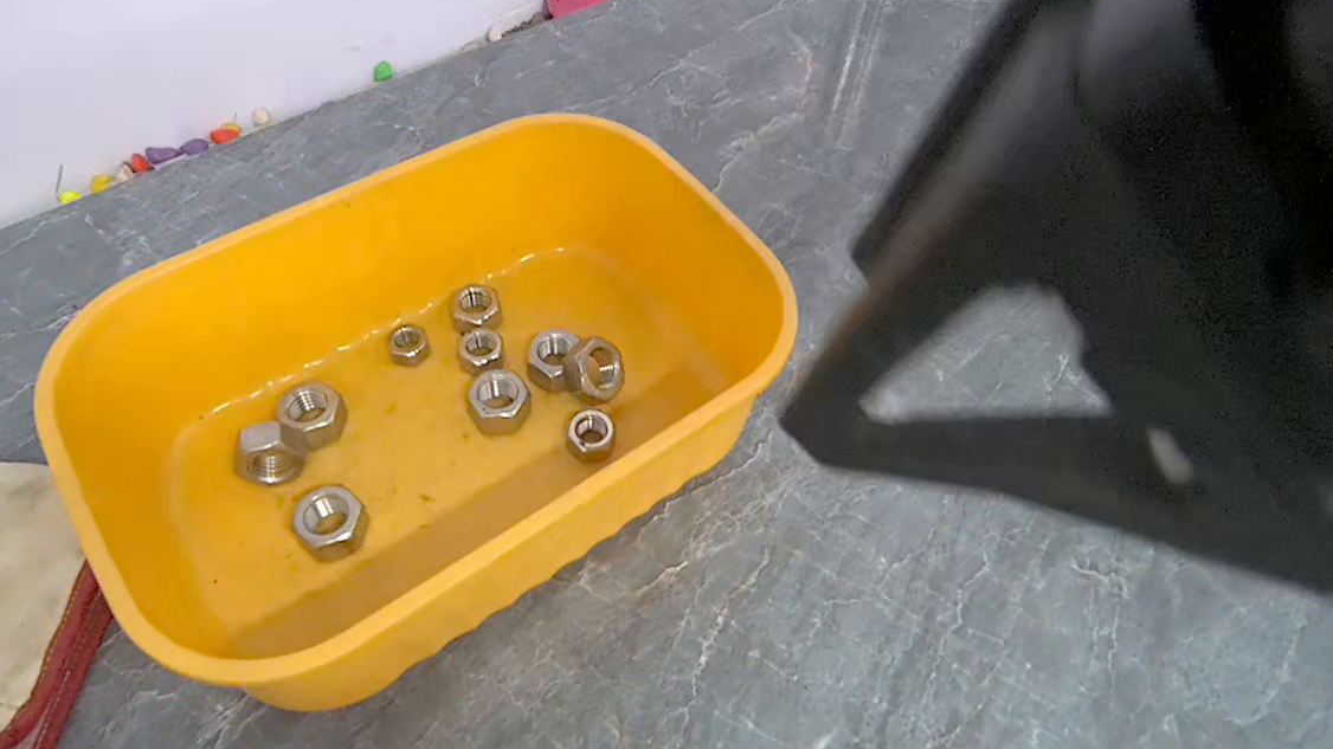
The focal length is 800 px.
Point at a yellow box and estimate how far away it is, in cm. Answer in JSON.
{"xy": [558, 212], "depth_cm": 37.4}
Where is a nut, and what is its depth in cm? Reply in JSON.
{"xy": [329, 512], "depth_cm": 30.6}
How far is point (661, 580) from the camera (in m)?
0.308
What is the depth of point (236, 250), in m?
0.298
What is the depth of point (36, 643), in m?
0.270
